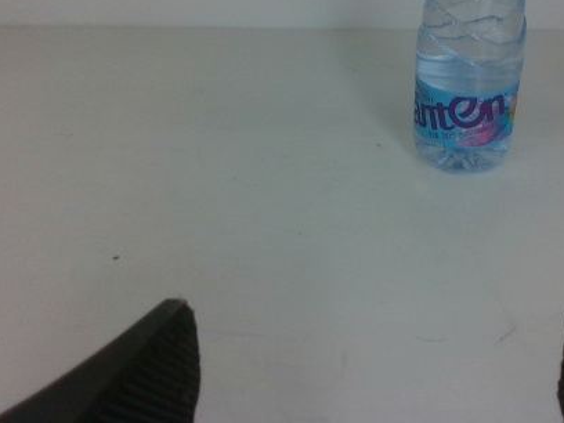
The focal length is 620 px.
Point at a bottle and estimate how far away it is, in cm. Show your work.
Pixel: (470, 35)
Edges: (418, 43), (523, 52)
Span in pixels = sqrt((523 - 418)^2 + (52 - 43)^2) = 105 px
Real span: about 6.2 cm
Distance = focal length * real span / span in pixels = 620 * 6.2 / 105 = 36.6 cm
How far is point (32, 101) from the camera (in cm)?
50.5
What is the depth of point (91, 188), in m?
0.405
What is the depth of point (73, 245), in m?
0.359
